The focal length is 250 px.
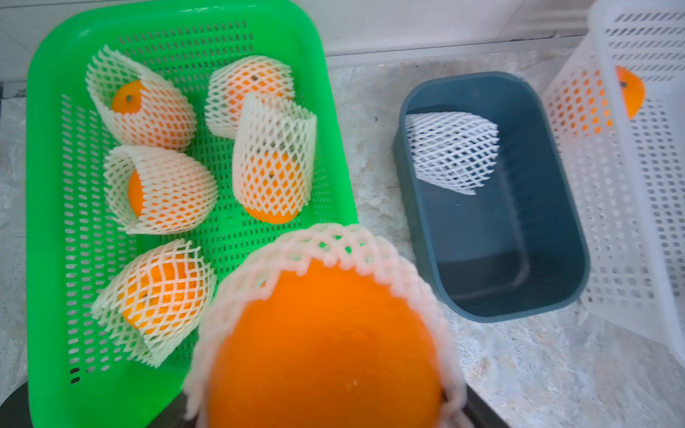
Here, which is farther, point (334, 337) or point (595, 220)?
point (595, 220)

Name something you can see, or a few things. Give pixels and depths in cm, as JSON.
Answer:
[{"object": "basket", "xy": [41, 183], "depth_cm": 19.4}, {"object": "netted orange", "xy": [323, 349], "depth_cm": 6.9}]

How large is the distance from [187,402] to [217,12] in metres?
0.304

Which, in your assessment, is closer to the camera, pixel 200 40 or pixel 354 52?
pixel 200 40

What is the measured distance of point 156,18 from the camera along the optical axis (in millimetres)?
232

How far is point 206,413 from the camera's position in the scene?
6.2cm

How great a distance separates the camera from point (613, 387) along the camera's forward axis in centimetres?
30.2

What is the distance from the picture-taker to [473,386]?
0.940 ft

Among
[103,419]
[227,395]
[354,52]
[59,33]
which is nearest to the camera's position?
[227,395]

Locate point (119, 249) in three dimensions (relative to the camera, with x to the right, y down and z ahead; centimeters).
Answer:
(-22.9, 3.4, 24.2)

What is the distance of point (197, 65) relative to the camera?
0.914 ft

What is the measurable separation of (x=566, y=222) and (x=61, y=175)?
485mm

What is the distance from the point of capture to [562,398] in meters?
0.294

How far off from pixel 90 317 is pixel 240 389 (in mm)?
244

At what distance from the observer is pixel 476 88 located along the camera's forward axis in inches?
11.81

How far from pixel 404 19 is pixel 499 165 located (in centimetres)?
22.0

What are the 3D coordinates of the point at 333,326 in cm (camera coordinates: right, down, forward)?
(-0.3, 3.1, 7.2)

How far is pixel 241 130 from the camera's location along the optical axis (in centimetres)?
22.4
